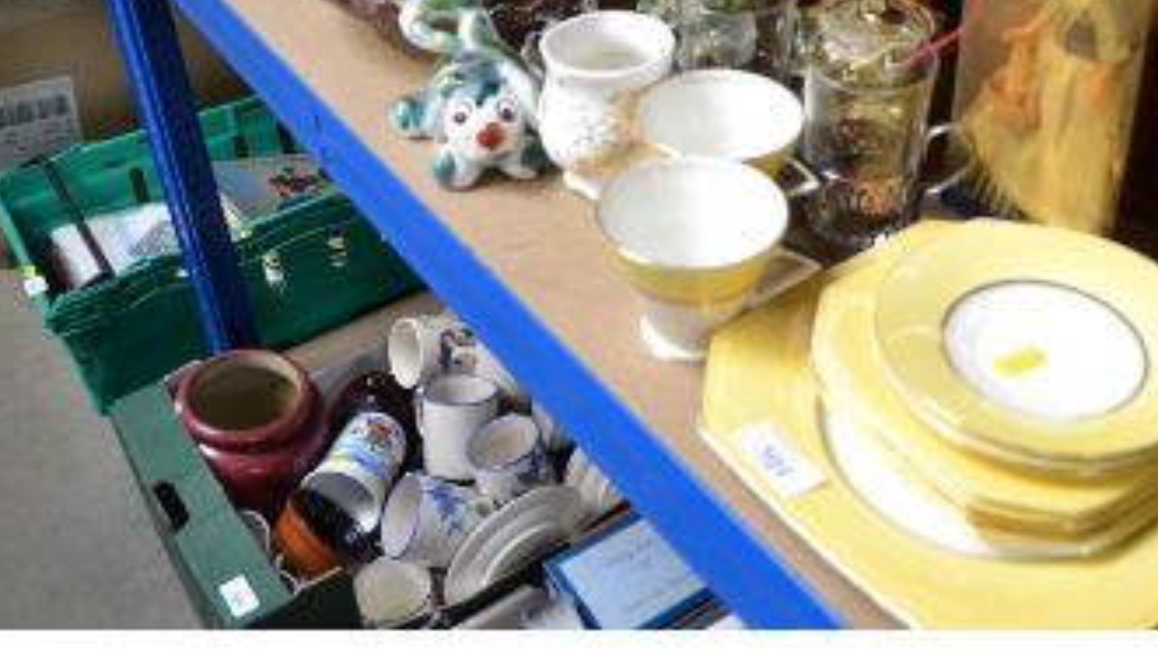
i need the depth for the cardboard box at (19,33)
[meters] Leave out the unit.
Answer: 2.22
Estimate the distance that separates the green plastic crate at (159,292) and the cardboard box at (19,33). [meters] Leave out the unit.
Answer: 0.36
